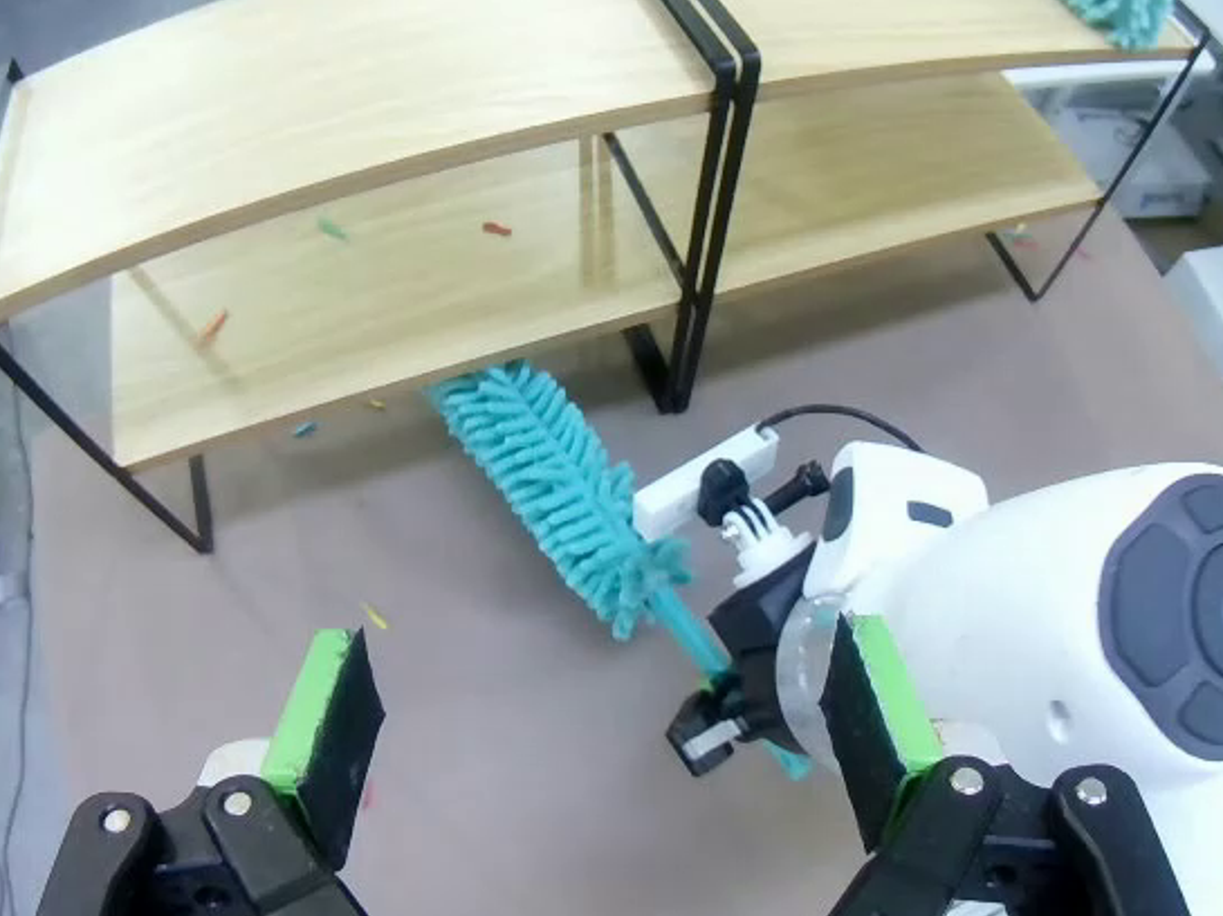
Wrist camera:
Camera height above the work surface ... 610 mm
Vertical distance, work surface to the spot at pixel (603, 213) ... 158 mm
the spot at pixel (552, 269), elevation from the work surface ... 159 mm
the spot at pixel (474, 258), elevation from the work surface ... 159 mm
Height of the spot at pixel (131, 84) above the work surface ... 340 mm
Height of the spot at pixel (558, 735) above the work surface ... 0 mm
